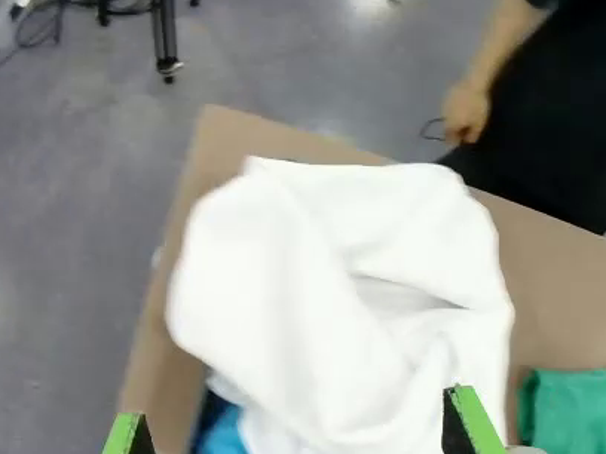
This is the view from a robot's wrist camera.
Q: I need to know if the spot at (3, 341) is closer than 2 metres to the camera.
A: Yes
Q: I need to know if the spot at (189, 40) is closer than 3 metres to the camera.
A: Yes
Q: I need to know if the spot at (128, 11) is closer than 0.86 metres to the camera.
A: No
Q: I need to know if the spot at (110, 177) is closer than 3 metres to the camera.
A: Yes
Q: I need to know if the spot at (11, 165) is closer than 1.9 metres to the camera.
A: Yes
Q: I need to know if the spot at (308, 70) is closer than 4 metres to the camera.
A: Yes
